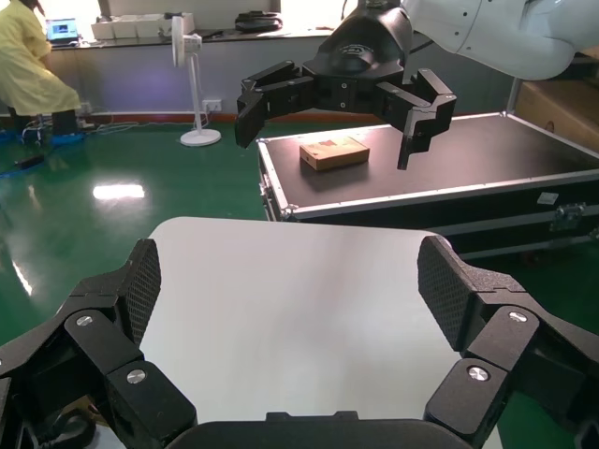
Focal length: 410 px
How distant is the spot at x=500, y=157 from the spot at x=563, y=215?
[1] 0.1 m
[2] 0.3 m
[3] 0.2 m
[2]
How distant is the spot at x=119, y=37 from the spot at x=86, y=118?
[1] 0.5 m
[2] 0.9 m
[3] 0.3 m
[2]
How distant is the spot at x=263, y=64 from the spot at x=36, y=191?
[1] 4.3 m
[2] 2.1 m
[2]
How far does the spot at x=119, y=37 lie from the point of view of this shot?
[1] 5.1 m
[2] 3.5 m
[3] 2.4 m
[2]
